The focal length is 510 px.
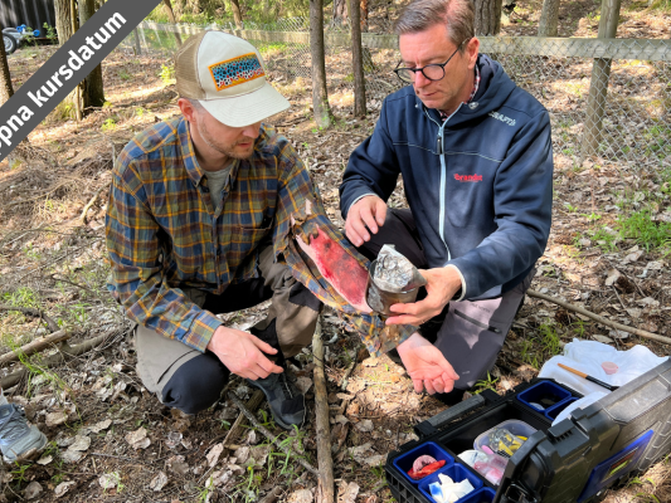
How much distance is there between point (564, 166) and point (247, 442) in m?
4.49

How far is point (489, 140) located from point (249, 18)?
19.8m

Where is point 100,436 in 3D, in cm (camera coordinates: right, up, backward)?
(-124, -98, -269)

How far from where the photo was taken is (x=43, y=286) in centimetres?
416

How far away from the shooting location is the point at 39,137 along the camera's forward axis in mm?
8248

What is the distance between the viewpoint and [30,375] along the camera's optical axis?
10.0 feet

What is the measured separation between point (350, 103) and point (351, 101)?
0.12m

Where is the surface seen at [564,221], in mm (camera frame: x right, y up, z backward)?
(2004, 259, -4514)

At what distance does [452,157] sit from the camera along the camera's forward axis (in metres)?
2.76

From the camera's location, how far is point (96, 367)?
10.4 ft

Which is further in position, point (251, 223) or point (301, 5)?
point (301, 5)

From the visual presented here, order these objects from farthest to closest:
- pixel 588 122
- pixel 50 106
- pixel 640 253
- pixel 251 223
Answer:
1. pixel 588 122
2. pixel 640 253
3. pixel 50 106
4. pixel 251 223

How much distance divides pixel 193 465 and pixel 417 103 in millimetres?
2236

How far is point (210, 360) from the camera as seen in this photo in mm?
2411

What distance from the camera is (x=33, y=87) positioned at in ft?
10.1

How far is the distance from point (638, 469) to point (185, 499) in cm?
201

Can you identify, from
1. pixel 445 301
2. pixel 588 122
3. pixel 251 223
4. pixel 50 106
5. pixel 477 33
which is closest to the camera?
pixel 445 301

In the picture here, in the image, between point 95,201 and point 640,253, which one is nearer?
point 640,253

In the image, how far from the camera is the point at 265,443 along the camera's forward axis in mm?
2634

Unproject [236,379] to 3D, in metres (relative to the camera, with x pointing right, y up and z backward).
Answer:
(-0.59, -0.75, -3.03)

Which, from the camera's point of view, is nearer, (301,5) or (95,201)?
(95,201)

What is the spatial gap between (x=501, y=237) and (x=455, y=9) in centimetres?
110

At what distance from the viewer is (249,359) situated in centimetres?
221
